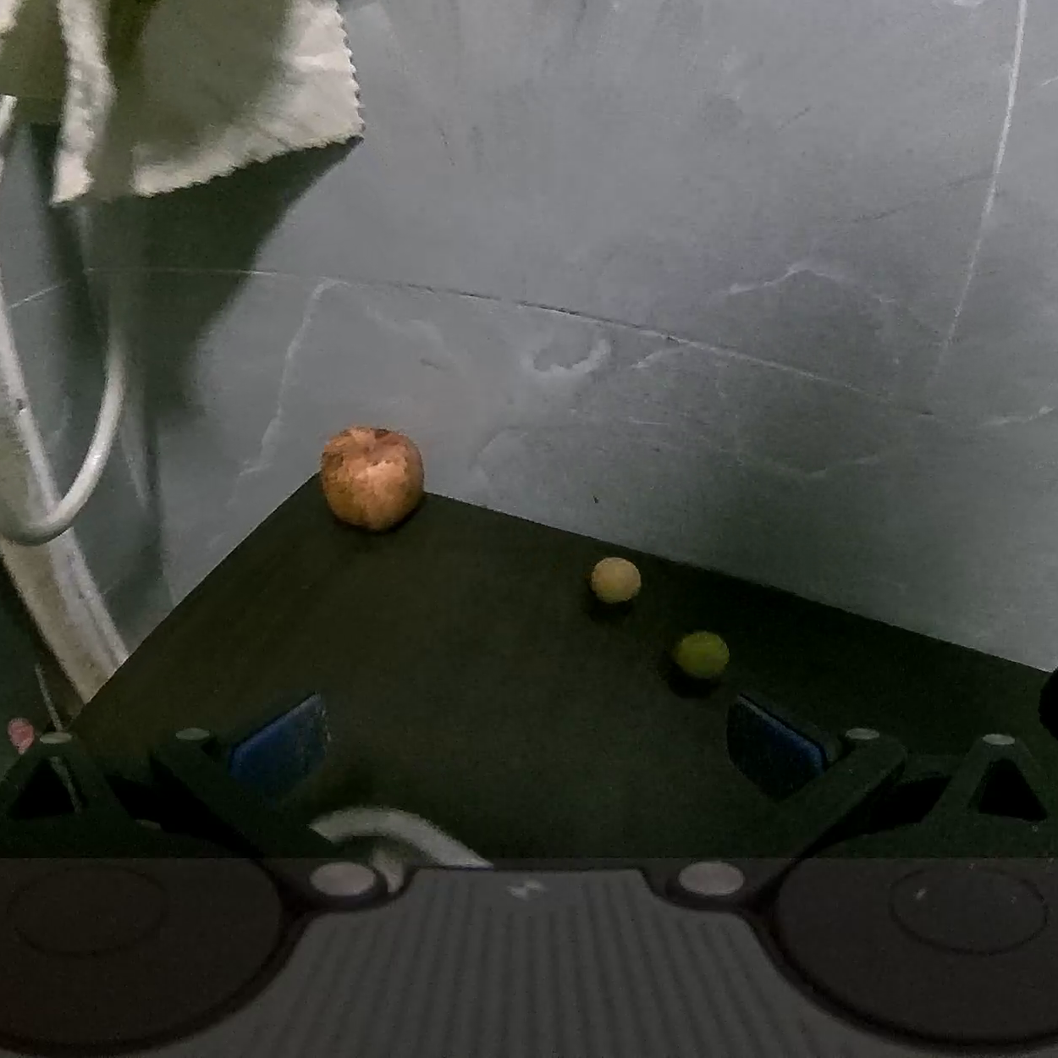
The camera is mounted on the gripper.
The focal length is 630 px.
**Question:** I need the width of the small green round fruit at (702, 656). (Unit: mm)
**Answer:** around 27 mm

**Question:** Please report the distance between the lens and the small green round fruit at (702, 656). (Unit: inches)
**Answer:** around 12.1 in

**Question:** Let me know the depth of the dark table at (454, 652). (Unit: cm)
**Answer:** around 31.7 cm

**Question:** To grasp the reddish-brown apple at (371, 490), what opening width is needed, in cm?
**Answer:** around 6.3 cm

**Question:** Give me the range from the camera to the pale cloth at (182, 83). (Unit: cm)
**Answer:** around 22.6 cm

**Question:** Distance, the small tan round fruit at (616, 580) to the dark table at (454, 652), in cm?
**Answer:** around 9.7 cm

